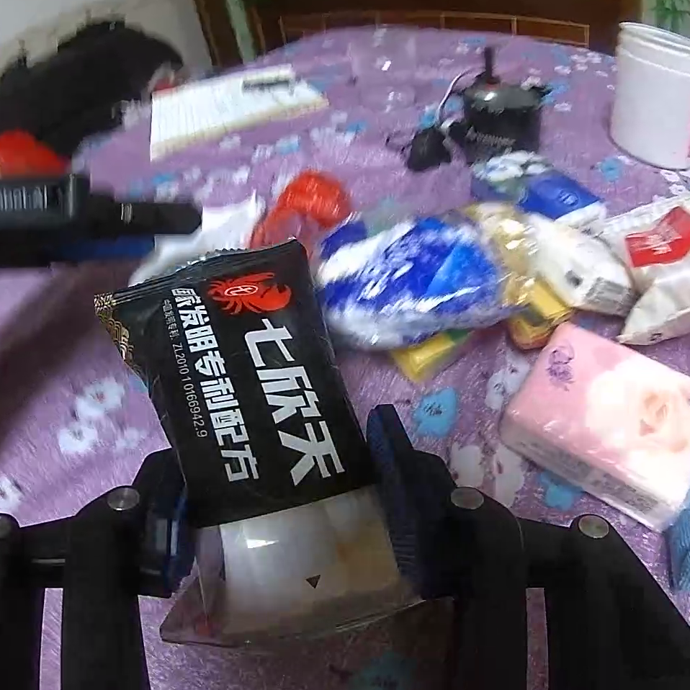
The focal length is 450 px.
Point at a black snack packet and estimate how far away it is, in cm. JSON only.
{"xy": [228, 346], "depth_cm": 11.5}
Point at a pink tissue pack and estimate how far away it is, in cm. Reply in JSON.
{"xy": [601, 414], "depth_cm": 11.8}
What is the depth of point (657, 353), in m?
0.15
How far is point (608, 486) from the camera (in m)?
0.11
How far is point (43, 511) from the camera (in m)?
0.16
